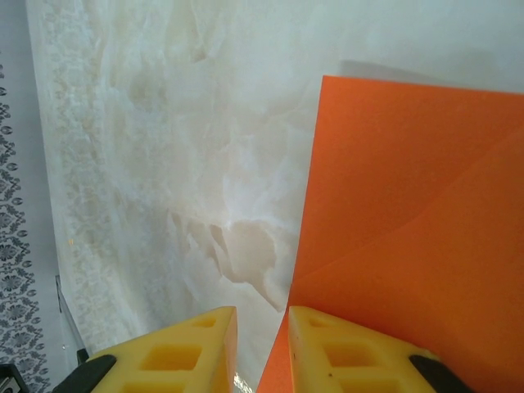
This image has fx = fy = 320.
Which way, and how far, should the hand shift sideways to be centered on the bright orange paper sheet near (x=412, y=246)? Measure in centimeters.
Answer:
Seen from the wrist camera, the bright orange paper sheet near (x=412, y=246) is offset from the fingertips by 3.0 cm to the right.
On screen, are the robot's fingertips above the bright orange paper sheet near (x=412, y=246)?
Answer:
No.
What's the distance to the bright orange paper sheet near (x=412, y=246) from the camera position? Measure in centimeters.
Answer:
The photo places the bright orange paper sheet near (x=412, y=246) at a depth of 6.6 cm.
